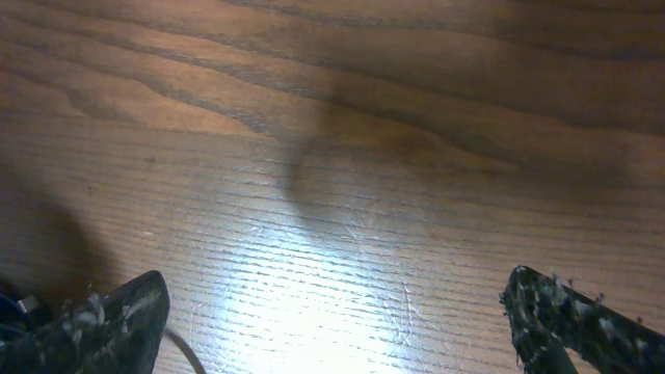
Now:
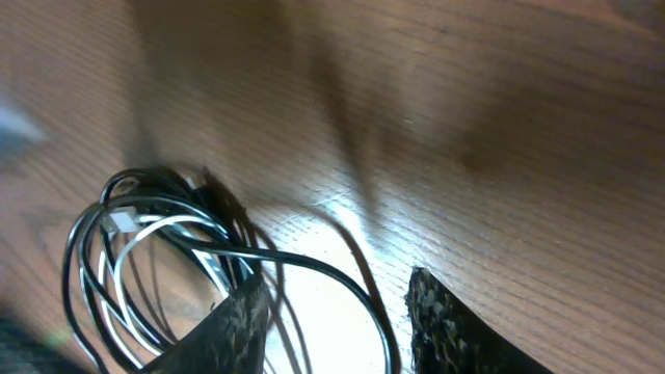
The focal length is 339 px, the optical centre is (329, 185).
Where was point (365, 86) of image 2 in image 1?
[110, 212]
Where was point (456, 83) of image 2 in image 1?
[171, 196]
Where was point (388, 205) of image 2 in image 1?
hidden
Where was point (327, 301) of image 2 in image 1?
out of view
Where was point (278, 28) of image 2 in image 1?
[32, 179]
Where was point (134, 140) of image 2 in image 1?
out of view
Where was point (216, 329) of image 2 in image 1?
on the gripper
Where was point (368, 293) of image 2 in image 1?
out of view
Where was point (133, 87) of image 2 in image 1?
out of view
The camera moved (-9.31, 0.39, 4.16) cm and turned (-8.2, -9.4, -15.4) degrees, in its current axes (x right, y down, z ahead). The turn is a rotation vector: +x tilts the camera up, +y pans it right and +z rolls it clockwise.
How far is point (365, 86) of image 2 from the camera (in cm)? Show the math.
In image 1: (110, 212)
Lens distortion: small
Without the rotation = (110, 212) rotated by (8.2, 9.4, 15.4) degrees = (186, 116)
Parallax in x = 186 - 365 = -179 px
Pixels from centre = 186 - 329 = -143 px
Depth = (focal length * move right - pixels from centre * move ahead) / parallax = (339 * (-9.31) - (-143) * 4.16) / (-179) = (-3156.09 - (-594.88)) / (-179) = -2561.21 / (-179) = 14.3 cm
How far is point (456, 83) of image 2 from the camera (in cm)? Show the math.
In image 1: (171, 196)
Lens distortion: small
Without the rotation = (171, 196) rotated by (8.2, 9.4, 15.4) degrees = (241, 115)
Parallax in x = 241 - 456 = -215 px
Pixels from centre = 241 - 329 = -88 px
Depth = (focal length * move right - pixels from centre * move ahead) / parallax = (339 * (-9.31) - (-88) * 4.16) / (-215) = (-3156.09 - (-366.08)) / (-215) = -2790.01 / (-215) = 13.0 cm
